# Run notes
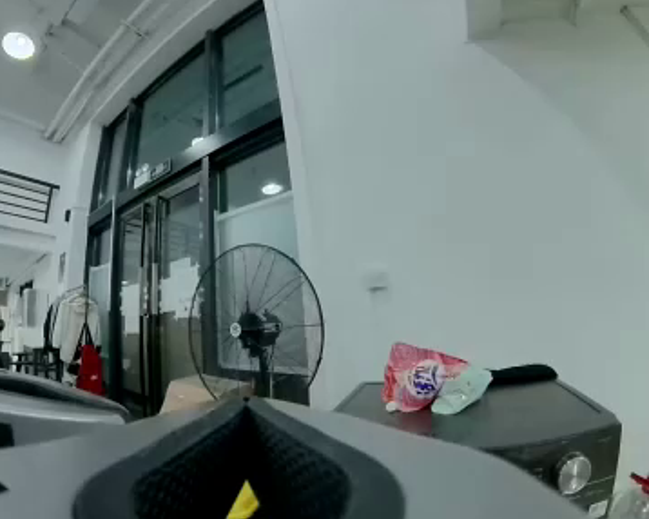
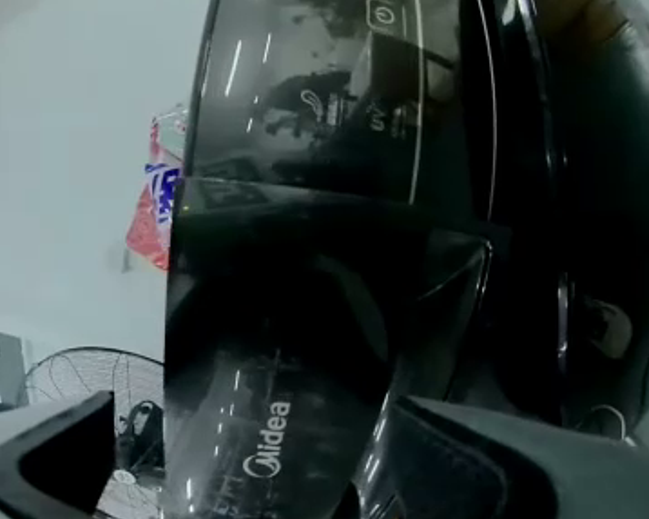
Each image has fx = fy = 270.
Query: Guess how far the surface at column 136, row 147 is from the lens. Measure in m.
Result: Approx. 0.6 m.
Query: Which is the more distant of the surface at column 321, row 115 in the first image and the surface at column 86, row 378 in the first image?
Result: The surface at column 86, row 378 in the first image.
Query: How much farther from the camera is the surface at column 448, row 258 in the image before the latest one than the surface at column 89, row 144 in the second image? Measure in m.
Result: 0.7 m.
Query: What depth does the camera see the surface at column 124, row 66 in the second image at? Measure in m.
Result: Approx. 0.5 m.
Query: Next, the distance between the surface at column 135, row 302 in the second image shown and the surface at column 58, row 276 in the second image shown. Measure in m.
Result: Approx. 0.3 m.
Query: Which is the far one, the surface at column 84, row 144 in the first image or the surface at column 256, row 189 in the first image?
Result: The surface at column 84, row 144 in the first image.
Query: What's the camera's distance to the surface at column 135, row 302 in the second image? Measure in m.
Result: Approx. 0.7 m.
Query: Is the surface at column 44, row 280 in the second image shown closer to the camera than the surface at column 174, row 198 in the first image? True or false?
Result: True.
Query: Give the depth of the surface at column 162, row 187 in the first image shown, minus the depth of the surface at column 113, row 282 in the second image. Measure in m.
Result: 1.7 m.
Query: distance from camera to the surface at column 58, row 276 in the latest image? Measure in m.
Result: Approx. 0.6 m.
